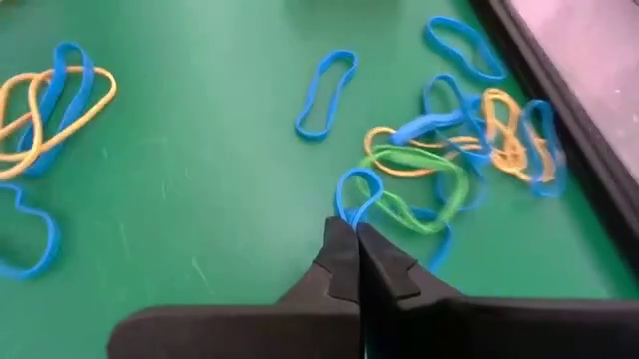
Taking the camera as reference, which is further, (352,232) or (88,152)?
(88,152)

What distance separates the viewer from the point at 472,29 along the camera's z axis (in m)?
0.261

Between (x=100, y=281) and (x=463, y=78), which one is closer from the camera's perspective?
(x=100, y=281)

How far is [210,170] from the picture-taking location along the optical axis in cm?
18.7

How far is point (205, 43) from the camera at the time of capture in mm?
220

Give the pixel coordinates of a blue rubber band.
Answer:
(356, 191)

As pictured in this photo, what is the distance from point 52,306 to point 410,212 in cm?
18.6

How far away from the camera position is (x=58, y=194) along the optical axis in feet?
0.551

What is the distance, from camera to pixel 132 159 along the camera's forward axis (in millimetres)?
182

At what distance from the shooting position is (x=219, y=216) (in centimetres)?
17.8

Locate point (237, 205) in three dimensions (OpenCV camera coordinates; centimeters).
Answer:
(-4.8, 1.4, 18.2)

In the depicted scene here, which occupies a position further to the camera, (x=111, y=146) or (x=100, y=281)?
(x=111, y=146)

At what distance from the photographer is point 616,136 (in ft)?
0.897

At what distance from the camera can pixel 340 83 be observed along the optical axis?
8.73 inches

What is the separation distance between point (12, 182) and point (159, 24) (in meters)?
0.130

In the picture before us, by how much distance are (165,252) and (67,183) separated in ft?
0.215

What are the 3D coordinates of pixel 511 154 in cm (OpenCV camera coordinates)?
(12.9, -1.9, 22.0)

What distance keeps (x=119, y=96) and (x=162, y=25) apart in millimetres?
62
